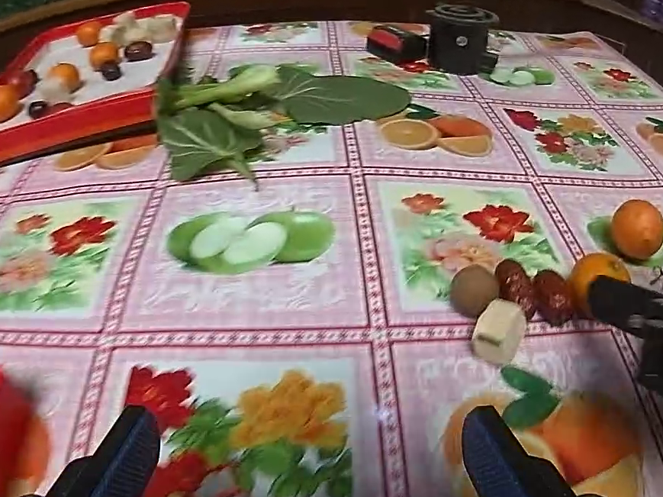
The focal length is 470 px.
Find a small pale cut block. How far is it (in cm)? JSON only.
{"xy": [500, 327], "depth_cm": 17.6}
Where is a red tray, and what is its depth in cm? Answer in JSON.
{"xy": [106, 107], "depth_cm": 30.1}
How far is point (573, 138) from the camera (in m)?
0.33
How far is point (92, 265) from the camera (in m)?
0.23
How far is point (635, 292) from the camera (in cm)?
14.8
